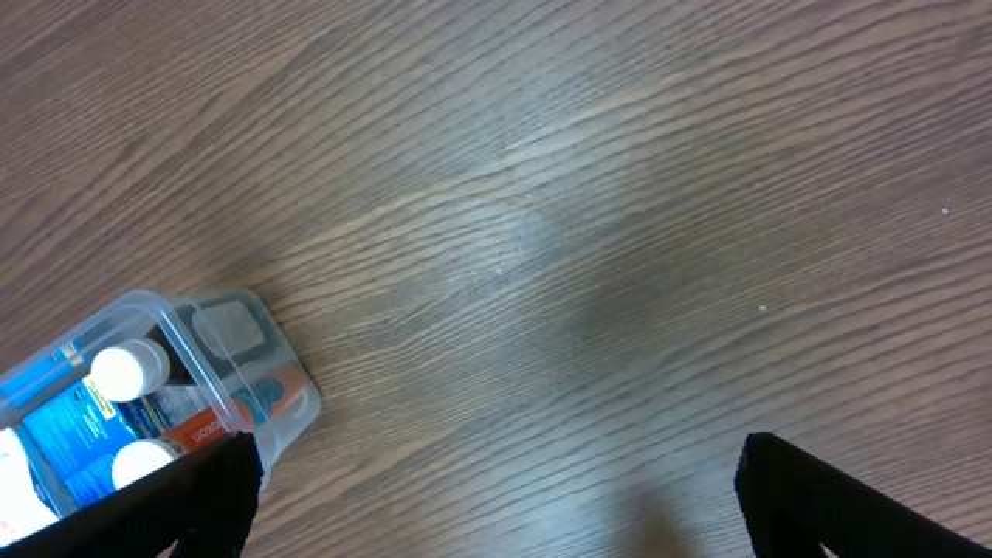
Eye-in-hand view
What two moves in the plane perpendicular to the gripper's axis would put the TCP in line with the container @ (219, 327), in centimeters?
Left by 17.0 cm, down by 8.6 cm.
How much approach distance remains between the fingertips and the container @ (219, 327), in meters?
0.195 m.
